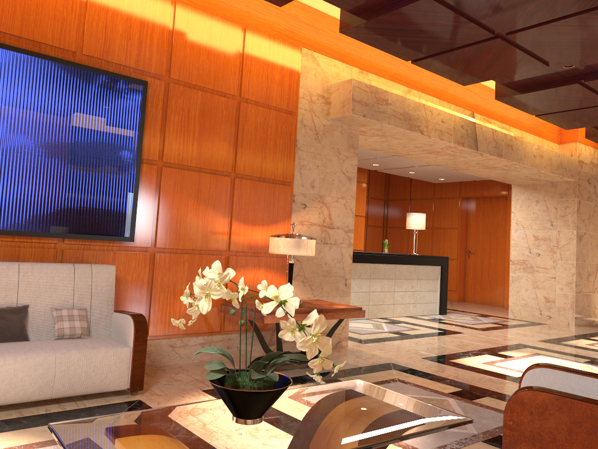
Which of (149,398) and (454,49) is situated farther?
(454,49)

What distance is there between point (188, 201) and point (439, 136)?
3.75 metres

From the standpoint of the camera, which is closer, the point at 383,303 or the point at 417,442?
the point at 417,442

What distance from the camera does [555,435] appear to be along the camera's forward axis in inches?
91.1

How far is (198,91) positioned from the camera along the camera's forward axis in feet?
16.7

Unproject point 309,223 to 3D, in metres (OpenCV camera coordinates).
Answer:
(0.13, 0.23, 6.01)

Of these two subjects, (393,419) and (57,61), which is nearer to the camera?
(393,419)

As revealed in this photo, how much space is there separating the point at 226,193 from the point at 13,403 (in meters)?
2.61

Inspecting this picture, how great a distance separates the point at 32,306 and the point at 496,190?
11115 millimetres

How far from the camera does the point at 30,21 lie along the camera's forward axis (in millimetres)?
4120

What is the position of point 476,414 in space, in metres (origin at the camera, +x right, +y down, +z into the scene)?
(1.34, 1.59, 3.91)

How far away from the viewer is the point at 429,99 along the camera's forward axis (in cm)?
754

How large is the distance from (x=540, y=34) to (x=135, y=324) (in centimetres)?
437

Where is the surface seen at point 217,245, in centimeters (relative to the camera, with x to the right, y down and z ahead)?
(-81, 41, 517)

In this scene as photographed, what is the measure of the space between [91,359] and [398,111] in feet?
15.0

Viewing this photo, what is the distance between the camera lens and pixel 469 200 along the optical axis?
13.5 metres

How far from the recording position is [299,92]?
5.96 metres

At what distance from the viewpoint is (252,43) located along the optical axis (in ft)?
18.0

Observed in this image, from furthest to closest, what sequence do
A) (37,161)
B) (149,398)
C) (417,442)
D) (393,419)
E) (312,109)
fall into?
(312,109)
(37,161)
(149,398)
(417,442)
(393,419)

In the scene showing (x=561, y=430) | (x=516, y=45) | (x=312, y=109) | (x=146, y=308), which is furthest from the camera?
(x=312, y=109)

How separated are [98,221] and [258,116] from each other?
2028 millimetres

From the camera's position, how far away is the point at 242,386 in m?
1.97

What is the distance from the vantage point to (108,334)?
4.13 metres
